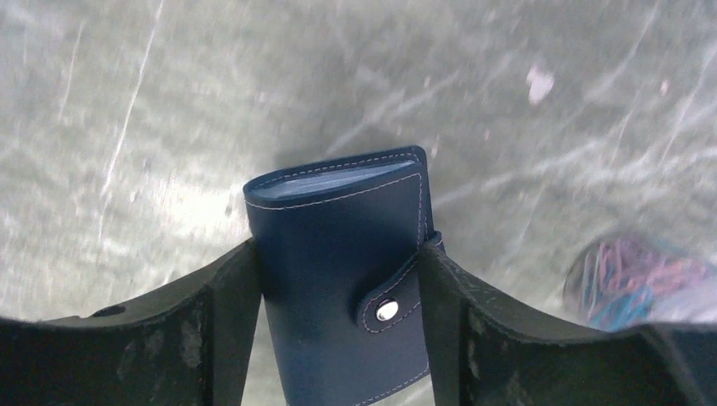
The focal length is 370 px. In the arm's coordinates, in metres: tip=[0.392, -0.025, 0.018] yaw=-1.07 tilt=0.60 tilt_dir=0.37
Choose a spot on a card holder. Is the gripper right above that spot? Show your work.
Card holder: at (339, 211)
Spot straight below the gripper: (342, 248)
Error right in the image ≈ -0.002 m
Error up in the image ≈ 0.022 m
Image right, in the arm's axes = (cos(yaw), sin(yaw)) = (cos(-1.07), sin(-1.07)) = (0.480, -0.877)
Image up, in the arm's axes = (-sin(yaw), cos(yaw)) = (0.877, 0.480)
Move = error right × image right + error up × image up = -0.002 × (0.480, -0.877) + 0.022 × (0.877, 0.480) = (0.018, 0.012) m
Target = tip + move = (0.392, -0.025) + (0.018, 0.012) = (0.410, -0.013) m
Length of the move = √(0.018² + 0.012²) = 0.022 m
Lined up (within 0.02 m)? 0.022 ≥ 0.02, so no
